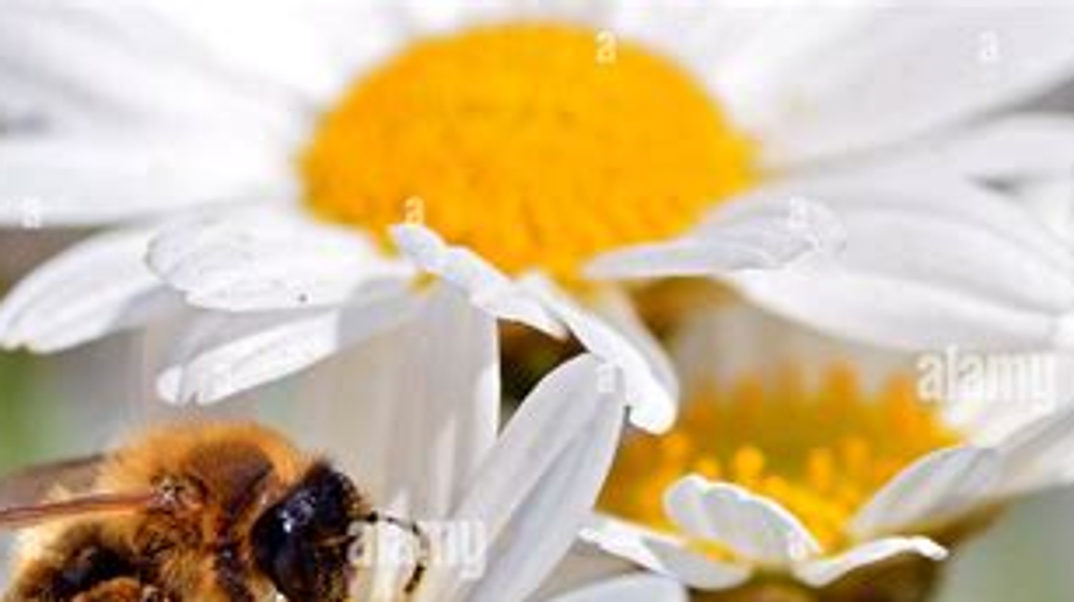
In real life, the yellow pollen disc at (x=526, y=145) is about 1.2cm long.
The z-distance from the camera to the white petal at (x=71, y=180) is 13.5cm.
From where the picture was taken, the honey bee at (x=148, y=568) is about 12.2cm away.
